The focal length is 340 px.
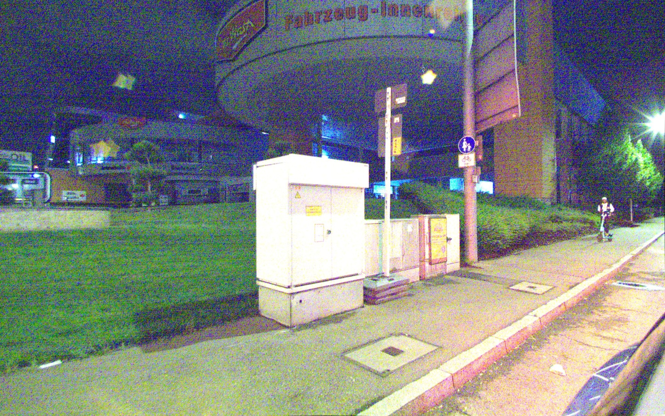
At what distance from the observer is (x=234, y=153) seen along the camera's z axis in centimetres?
6344

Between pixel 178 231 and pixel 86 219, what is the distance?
1.78m

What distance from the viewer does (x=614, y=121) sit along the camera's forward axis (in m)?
29.1

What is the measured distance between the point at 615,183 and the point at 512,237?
24615mm

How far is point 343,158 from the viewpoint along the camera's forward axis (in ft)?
14.1

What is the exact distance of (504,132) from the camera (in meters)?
25.7

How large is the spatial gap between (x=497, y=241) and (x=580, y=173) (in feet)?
92.5

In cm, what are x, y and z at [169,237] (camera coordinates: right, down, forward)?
(-317, 65, 687)

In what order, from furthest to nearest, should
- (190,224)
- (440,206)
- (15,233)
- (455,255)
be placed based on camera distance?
(440,206) → (190,224) → (455,255) → (15,233)

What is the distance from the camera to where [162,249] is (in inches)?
240

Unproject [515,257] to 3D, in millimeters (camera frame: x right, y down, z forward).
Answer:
(4900, 1332, 9004)

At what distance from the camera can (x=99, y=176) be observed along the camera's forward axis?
184 feet

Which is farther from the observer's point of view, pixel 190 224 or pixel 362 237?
pixel 190 224

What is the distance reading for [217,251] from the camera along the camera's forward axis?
657 centimetres

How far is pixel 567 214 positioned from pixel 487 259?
13.7 metres

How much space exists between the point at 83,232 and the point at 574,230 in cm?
1983

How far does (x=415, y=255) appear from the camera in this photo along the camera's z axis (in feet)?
20.5

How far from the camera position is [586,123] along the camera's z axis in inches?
1580

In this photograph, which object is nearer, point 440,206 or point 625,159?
point 440,206

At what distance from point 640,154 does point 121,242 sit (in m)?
36.0

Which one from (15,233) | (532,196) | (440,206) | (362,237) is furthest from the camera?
(532,196)

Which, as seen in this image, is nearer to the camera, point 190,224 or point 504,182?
point 190,224

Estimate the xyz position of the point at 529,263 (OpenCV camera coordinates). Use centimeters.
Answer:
(473, 134, 806)
